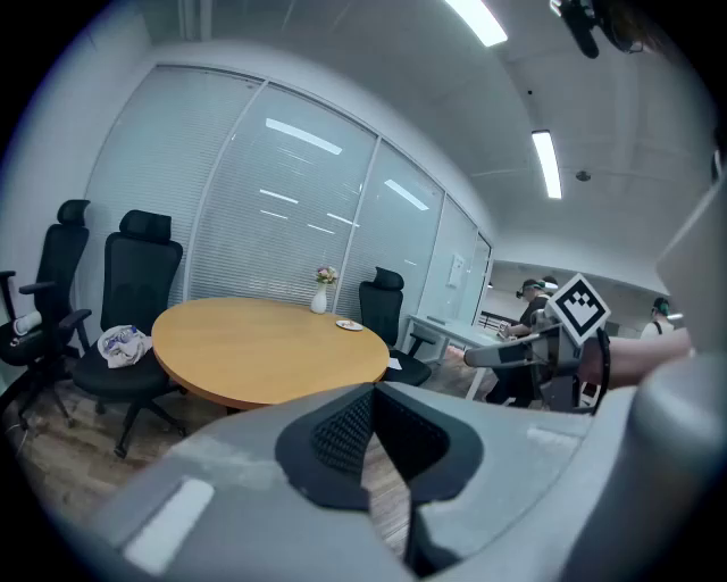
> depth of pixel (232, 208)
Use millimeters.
The camera sees pixel (232, 208) at a depth of 866 millimeters.
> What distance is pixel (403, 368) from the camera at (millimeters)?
The camera is separated from pixel (403, 368) by 1170 millimeters.
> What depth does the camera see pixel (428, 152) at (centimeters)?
In camera coordinates, pixel (428, 152) has a depth of 160.9 centimeters.
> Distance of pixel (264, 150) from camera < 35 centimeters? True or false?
false
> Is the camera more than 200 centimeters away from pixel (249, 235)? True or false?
false
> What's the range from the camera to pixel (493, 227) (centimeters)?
The distance between the lens and pixel (493, 227) is 287.3 centimeters.
